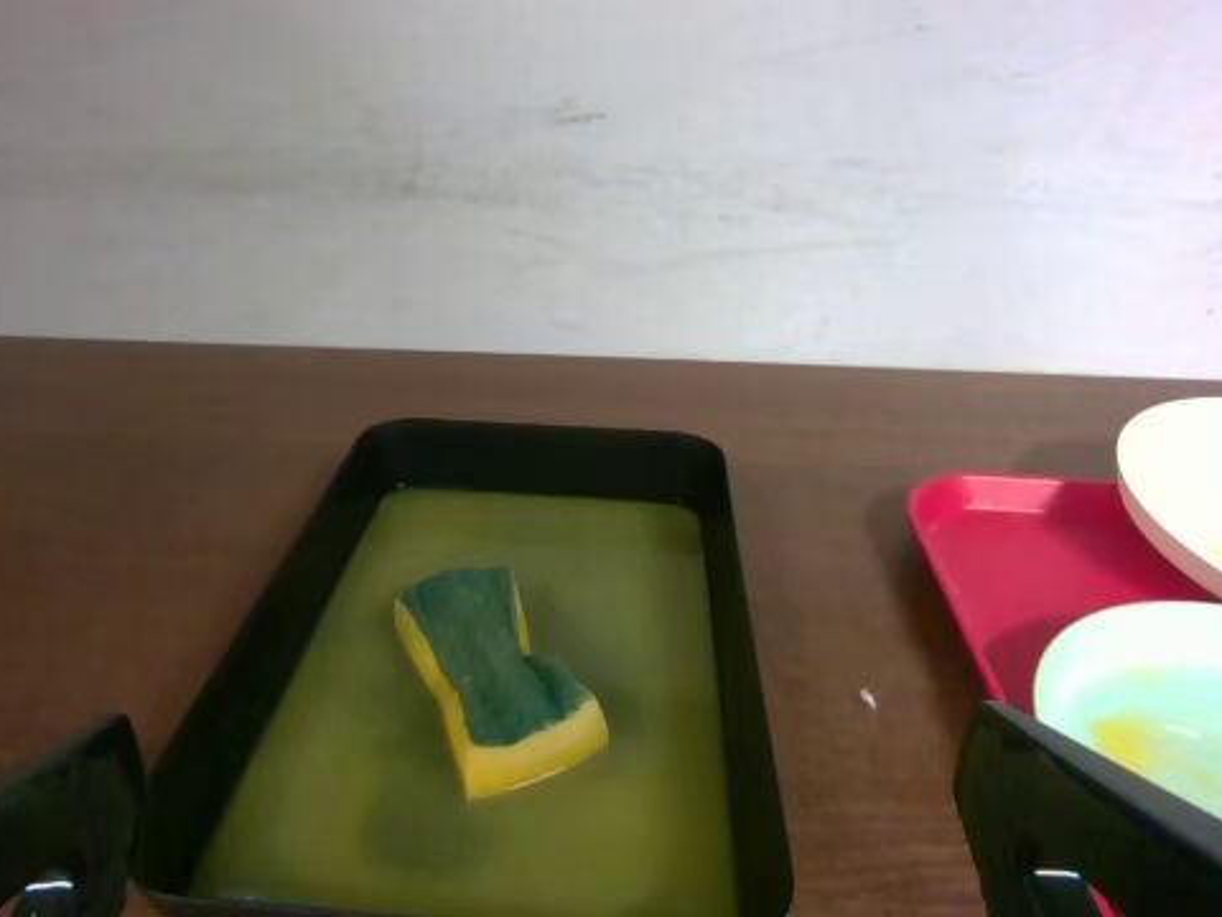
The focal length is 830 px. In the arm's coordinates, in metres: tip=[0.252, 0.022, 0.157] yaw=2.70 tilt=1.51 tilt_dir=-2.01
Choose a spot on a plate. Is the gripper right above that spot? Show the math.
Plate: pixel (1213, 691)
Spot straight below the gripper: below the image
Offset right in the image ≈ 0.266 m
Offset up in the image ≈ 0.173 m
Image right, in the arm's axes = (cos(yaw), sin(yaw)) = (cos(2.70), sin(2.70)) = (-0.904, 0.427)
Image up, in the arm's axes = (-sin(yaw), cos(yaw)) = (-0.427, -0.904)
Move = offset right · image right + offset up · image up = 0.266 · (-0.904, 0.427) + 0.173 · (-0.427, -0.904) = (-0.314, -0.043) m
Target = tip + move = (0.252, 0.022) + (-0.314, -0.043) = (-0.062, -0.021) m
Distance to move = √((-0.314)² + (-0.043)²) = 0.317 m
Lined up (within 0.02 m)? 0.317 ≥ 0.02, so no
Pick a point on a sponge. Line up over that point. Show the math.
Sponge: pixel (523, 722)
Spot straight below the gripper: below the image
Offset right in the image ≈ -0.009 m
Offset up in the image ≈ 0.138 m
Image right, in the arm's axes = (cos(yaw), sin(yaw)) = (cos(2.70), sin(2.70)) = (-0.904, 0.427)
Image up, in the arm's axes = (-sin(yaw), cos(yaw)) = (-0.427, -0.904)
Move = offset right · image right + offset up · image up = -0.009 · (-0.904, 0.427) + 0.138 · (-0.427, -0.904) = (-0.051, -0.129) m
Target = tip + move = (0.252, 0.022) + (-0.051, -0.129) = (0.201, -0.107) m
Distance to move = √((-0.051)² + (-0.129)²) = 0.139 m
Already lined up (within 0.02 m)? 0.139 ≥ 0.02, so no
